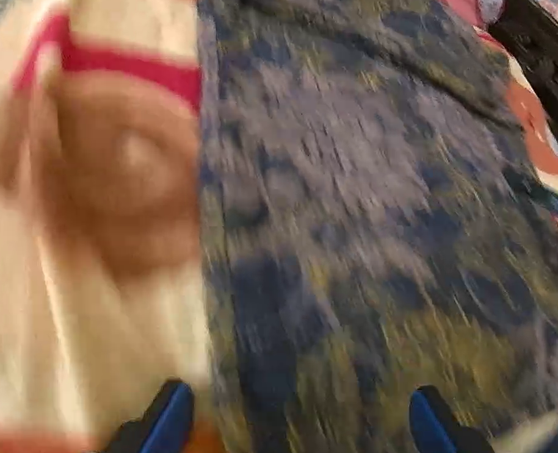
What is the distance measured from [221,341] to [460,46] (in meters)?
0.47

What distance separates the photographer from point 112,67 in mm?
157

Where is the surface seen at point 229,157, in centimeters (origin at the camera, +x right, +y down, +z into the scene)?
(-2.2, -3.0, 16.0)

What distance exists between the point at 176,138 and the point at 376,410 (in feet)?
0.46

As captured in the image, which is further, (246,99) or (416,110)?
(416,110)

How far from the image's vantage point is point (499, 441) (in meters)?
0.15

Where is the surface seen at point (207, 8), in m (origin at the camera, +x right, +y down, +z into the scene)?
(-0.050, -0.153, 0.224)

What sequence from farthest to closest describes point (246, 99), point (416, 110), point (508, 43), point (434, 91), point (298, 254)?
point (508, 43), point (434, 91), point (416, 110), point (246, 99), point (298, 254)

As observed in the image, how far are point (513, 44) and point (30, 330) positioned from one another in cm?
168.0

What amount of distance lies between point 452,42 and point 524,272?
309mm

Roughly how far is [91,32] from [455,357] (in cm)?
25.3

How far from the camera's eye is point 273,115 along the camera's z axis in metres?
0.19

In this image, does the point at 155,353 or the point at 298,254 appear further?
the point at 298,254

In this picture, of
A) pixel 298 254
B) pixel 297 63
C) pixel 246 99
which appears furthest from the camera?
pixel 297 63

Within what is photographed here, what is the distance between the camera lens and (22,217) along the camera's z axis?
3.74 inches

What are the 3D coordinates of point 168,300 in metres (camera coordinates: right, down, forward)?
(-0.036, 0.023, 0.115)

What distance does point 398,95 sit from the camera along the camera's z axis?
28.0 centimetres

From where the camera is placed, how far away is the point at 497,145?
342 mm

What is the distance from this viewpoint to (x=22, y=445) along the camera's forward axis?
0.07 metres

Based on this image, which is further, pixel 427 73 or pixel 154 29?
pixel 427 73

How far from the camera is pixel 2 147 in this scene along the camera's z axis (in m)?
0.10

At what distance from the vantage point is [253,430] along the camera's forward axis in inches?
4.20
